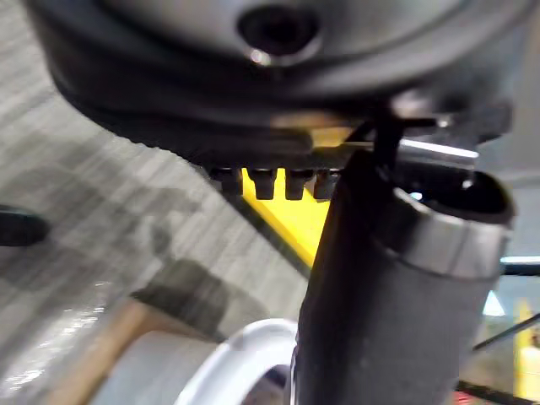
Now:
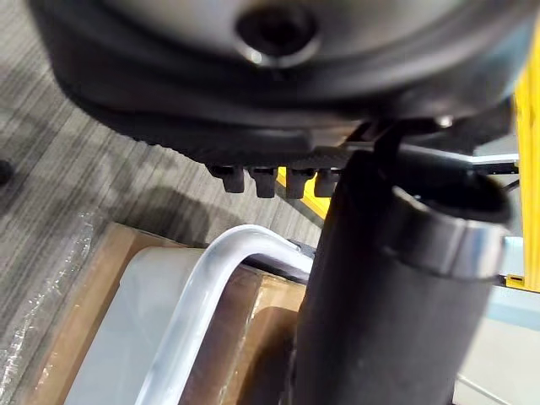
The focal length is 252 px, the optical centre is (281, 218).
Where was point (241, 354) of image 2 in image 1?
out of view
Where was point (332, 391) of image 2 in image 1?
on the gripper
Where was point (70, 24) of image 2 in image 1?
on the gripper
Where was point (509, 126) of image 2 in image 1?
on the gripper
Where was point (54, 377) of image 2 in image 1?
out of view
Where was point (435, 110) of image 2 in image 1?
moved
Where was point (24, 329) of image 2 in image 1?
out of view
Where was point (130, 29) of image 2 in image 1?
on the gripper
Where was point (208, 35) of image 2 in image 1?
moved
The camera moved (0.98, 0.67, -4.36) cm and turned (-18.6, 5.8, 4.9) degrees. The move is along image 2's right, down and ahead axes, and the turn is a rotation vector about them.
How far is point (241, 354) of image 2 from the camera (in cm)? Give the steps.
In image 1: out of view, so can't triangulate
Depth ~ 23.7 cm
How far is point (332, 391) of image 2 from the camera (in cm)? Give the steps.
In image 1: it moves with the camera, so can't triangulate
Depth ~ 5.5 cm
